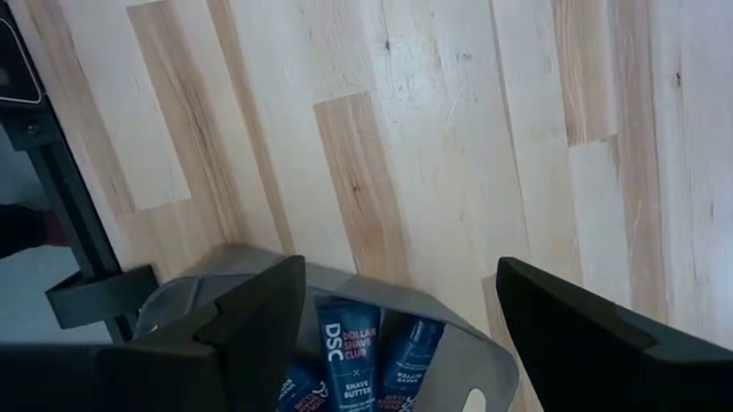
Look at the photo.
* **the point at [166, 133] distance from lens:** 226 mm.
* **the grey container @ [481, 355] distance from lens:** 223 mm.
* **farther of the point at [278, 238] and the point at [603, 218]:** The point at [603, 218].
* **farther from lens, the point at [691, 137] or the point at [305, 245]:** The point at [691, 137].
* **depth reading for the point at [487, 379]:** 220 mm.
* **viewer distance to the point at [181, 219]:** 237 mm.
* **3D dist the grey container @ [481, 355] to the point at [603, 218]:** 164 mm.
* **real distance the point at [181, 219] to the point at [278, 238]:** 62 mm.
